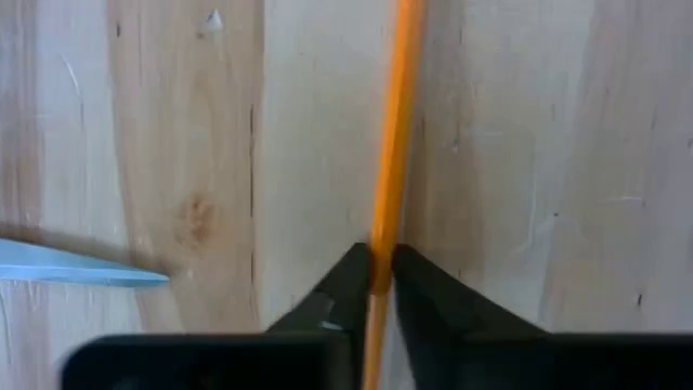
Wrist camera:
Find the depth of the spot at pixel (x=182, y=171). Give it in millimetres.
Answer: ~82 millimetres.
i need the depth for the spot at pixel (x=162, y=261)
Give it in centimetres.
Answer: ~9.0 centimetres.
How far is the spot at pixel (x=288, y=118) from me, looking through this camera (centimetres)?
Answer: ~7.6 centimetres.
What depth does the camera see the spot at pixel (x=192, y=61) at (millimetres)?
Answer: ~74 millimetres.
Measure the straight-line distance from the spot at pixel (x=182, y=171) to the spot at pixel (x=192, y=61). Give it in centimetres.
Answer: ~2.5 centimetres.
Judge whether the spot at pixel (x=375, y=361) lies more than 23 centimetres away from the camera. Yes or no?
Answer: No.
